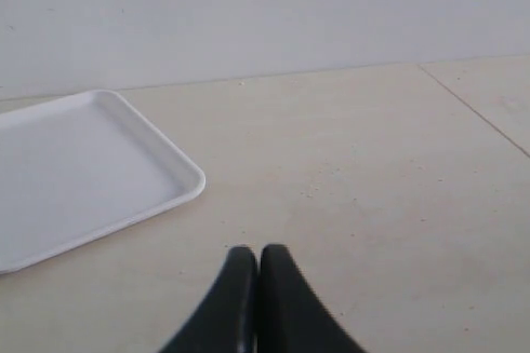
In the approach direction, what's the distance between the fingertips and the tray at (49, 177) (inches)? Leave out the unit.
14.2
The tray at (49, 177) on the left side of the tool? Return a boolean.
True
